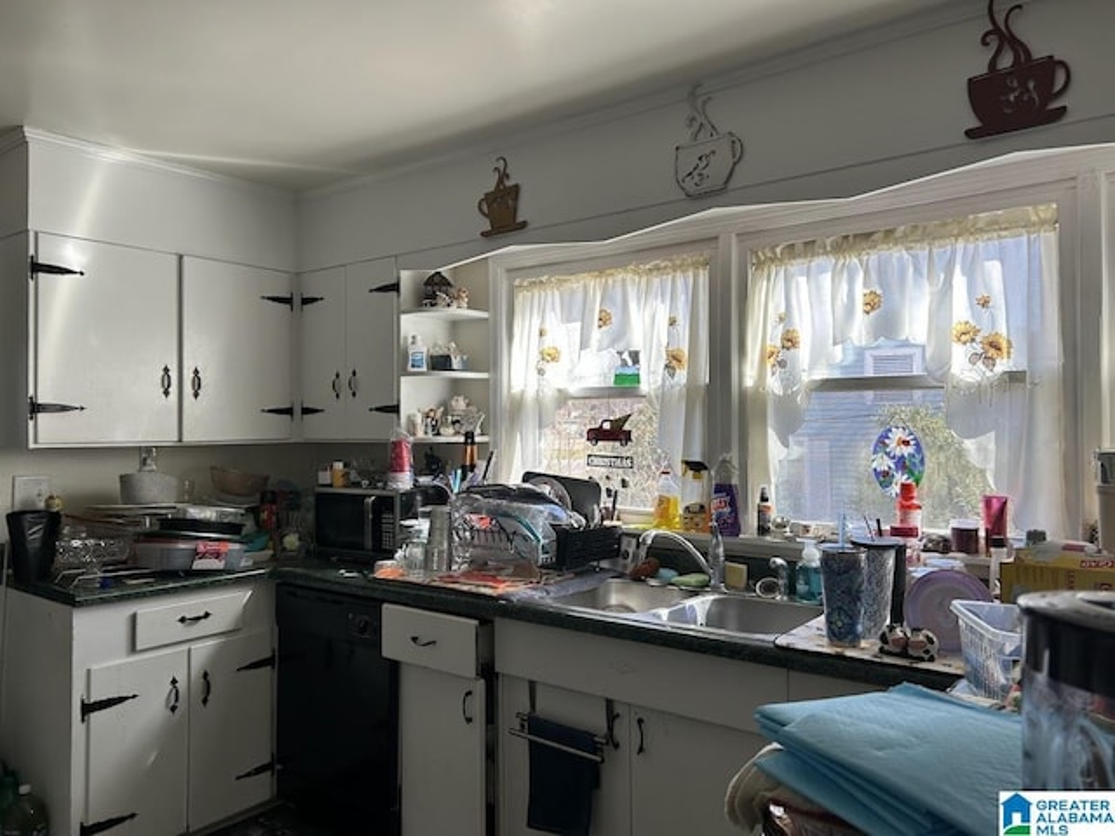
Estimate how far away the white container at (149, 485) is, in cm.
306.8
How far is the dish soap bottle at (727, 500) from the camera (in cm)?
257.2
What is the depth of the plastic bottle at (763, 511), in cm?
252.3
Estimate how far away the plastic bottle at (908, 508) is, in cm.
226.2
